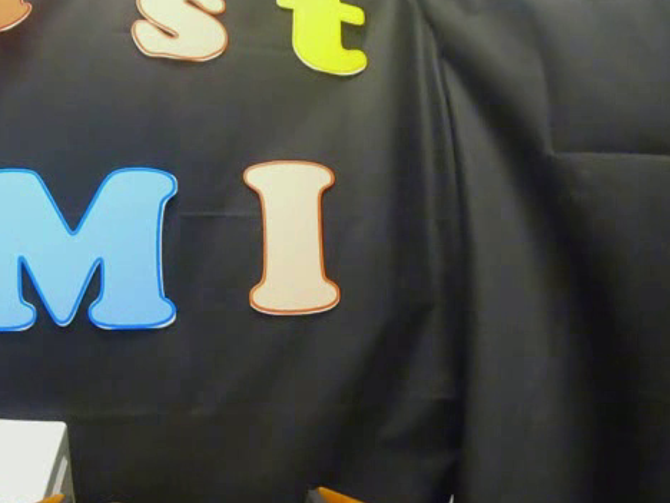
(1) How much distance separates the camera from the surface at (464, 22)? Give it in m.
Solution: 0.926m
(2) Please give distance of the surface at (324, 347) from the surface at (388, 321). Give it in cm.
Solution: 13.9cm
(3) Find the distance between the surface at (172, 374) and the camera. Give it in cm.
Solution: 68.6cm
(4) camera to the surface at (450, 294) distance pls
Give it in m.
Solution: 0.879m
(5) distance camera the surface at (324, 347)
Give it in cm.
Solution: 80.7cm
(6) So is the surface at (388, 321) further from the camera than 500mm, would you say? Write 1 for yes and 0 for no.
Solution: 1
